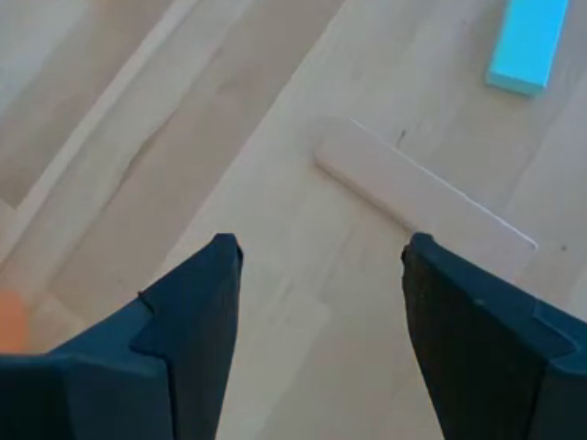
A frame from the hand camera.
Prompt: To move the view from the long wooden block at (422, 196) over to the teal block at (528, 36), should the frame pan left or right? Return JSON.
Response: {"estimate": "right"}

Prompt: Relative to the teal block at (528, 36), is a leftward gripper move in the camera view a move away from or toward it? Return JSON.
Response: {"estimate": "away from"}

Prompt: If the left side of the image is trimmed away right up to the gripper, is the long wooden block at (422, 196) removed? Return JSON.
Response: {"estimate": "no"}

